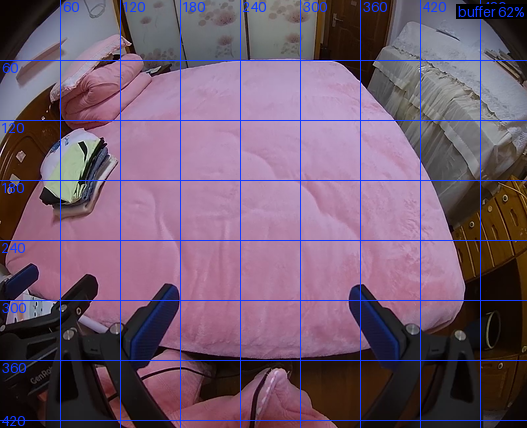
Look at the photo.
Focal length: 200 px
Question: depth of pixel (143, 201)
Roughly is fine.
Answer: about 52 centimeters

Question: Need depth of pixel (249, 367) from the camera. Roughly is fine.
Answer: about 69 centimeters

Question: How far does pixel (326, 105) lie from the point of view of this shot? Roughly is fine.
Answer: about 75 centimeters

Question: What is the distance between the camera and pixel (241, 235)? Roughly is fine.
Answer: about 46 centimeters

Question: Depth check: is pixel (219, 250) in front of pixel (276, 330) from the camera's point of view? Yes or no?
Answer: no

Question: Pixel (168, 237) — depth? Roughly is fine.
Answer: about 46 centimeters

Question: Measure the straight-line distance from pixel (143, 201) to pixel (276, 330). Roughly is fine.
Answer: about 50 centimeters

